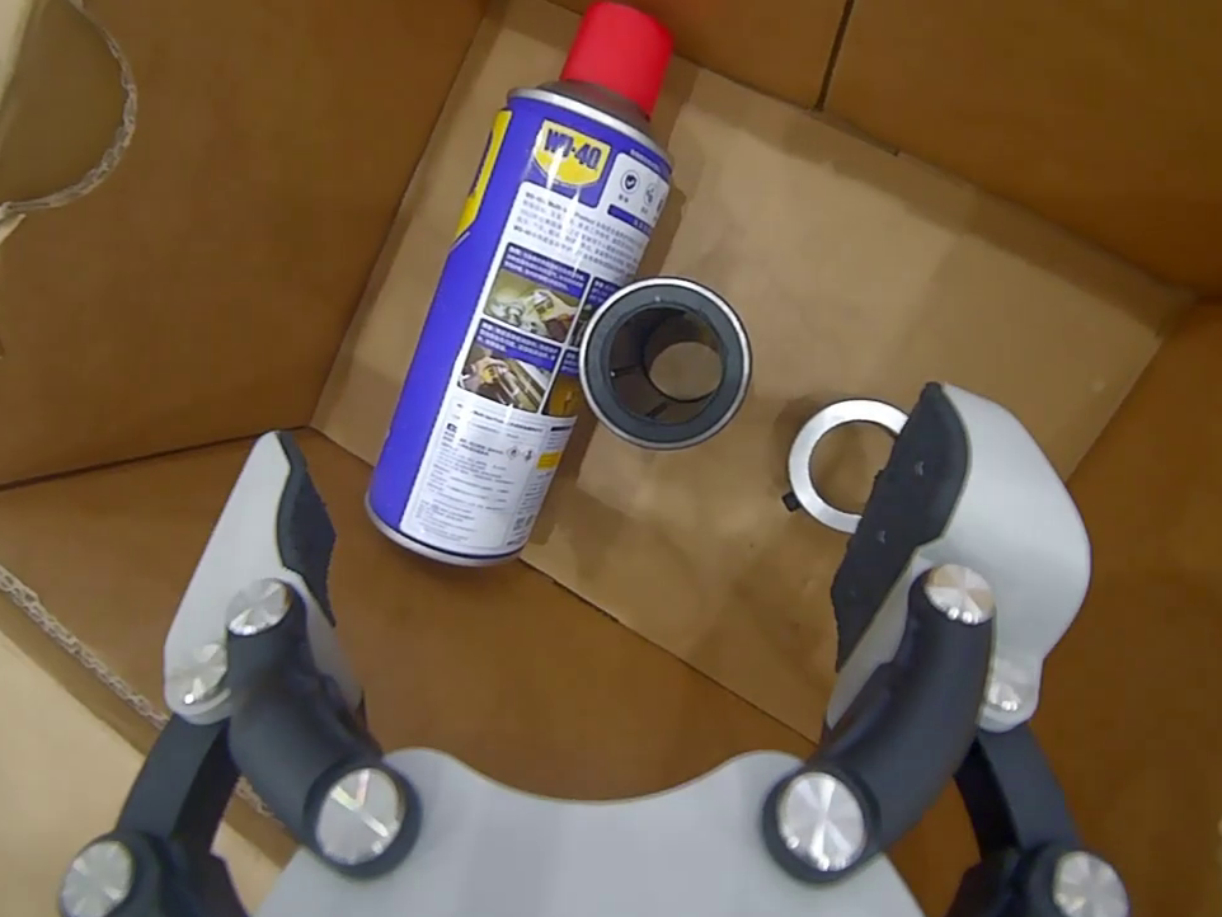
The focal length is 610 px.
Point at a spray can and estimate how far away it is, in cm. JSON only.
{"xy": [526, 313], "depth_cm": 19.1}
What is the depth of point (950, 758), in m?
0.063
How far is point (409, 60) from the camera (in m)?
0.225
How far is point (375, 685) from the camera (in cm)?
17.2
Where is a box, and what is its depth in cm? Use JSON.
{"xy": [203, 71], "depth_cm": 16.1}
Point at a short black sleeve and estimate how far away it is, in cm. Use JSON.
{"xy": [667, 367], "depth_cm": 24.8}
